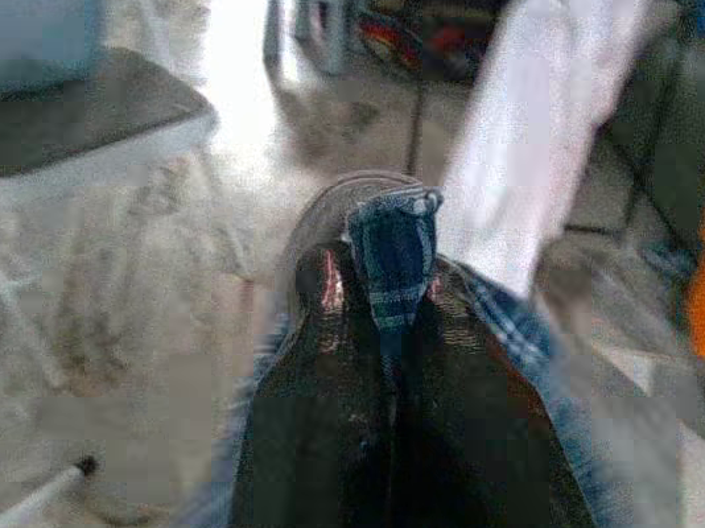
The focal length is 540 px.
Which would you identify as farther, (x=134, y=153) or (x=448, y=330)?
(x=134, y=153)

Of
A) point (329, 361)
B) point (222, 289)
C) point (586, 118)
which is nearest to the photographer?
point (329, 361)

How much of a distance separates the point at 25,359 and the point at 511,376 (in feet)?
3.55

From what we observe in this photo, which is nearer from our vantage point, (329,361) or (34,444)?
(329,361)

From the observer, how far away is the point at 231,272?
1137mm

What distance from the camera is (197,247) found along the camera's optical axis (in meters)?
1.18

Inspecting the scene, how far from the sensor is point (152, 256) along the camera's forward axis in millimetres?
1140

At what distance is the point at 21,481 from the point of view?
83.4cm

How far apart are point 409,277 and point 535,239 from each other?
785 mm

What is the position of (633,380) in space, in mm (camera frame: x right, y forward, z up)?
(541, 1055, -225)

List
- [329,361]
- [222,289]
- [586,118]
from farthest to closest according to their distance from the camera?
[222,289]
[586,118]
[329,361]

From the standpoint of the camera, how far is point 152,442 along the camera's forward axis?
87.8 cm

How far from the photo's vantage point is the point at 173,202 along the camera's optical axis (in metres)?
1.27

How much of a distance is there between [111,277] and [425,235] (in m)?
1.14

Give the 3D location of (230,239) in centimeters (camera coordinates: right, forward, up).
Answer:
(-27.3, 120.7, 5.5)

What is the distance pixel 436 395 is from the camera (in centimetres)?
6.3

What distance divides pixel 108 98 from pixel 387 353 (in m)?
0.92

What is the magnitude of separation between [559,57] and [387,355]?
0.69m

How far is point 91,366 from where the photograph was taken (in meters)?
0.95

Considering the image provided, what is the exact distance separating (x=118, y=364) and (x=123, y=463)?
18.1 centimetres

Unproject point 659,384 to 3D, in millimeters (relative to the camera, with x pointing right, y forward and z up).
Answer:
(593, 1057, -233)

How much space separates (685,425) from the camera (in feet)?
3.27

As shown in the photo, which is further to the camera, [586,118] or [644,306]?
[644,306]
